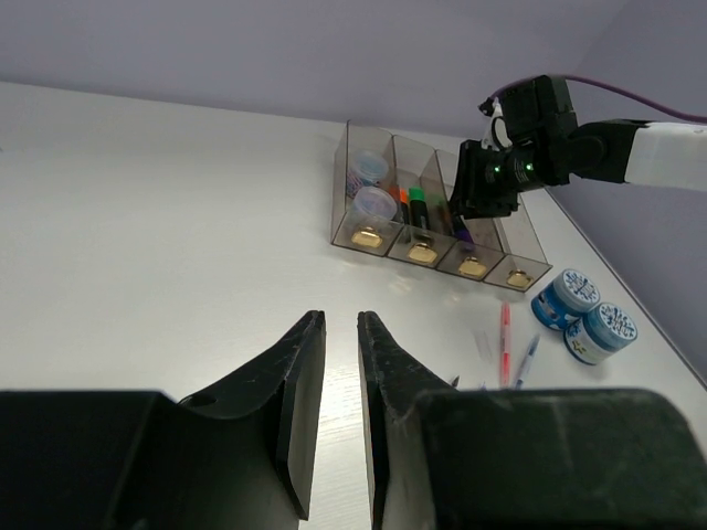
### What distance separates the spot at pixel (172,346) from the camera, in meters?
The camera is 0.412 meters from the spot at pixel (172,346).

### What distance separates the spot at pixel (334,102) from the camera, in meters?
The camera is 0.763 meters from the spot at pixel (334,102).

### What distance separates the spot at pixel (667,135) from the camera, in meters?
The camera is 0.377 meters from the spot at pixel (667,135).

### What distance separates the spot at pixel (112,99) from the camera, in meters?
The camera is 0.607 meters from the spot at pixel (112,99).

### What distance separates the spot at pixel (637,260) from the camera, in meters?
The camera is 0.803 meters from the spot at pixel (637,260).

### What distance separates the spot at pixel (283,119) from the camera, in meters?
The camera is 0.729 meters from the spot at pixel (283,119).

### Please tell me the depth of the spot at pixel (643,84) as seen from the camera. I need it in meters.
Close to 0.777 meters.

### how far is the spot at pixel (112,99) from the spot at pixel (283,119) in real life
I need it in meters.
Roughly 0.255 meters.

